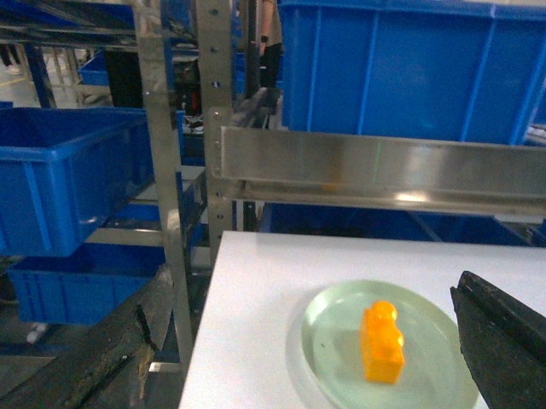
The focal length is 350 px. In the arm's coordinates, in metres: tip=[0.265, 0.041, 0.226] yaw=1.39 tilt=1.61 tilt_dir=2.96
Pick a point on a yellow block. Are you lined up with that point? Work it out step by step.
Yellow block: pixel (381, 342)
Spot straight below the gripper: below the image
Gap right in the image ≈ 0.098 m
Gap up in the image ≈ 0.144 m
Image right, in the arm's axes = (cos(yaw), sin(yaw)) = (cos(1.39), sin(1.39)) = (0.180, 0.984)
Image up, in the arm's axes = (-sin(yaw), cos(yaw)) = (-0.984, 0.180)
Move = gap right * image right + gap up * image up = 0.098 * (0.180, 0.984) + 0.144 * (-0.984, 0.180) = (-0.124, 0.122) m
Goal = tip + move = (0.265, 0.041) + (-0.124, 0.122) = (0.141, 0.163) m
Length of the move = sqrt((-0.124)^2 + 0.122^2) = 0.174 m
Lined up (within 0.02 m)? 0.174 >= 0.02, so no
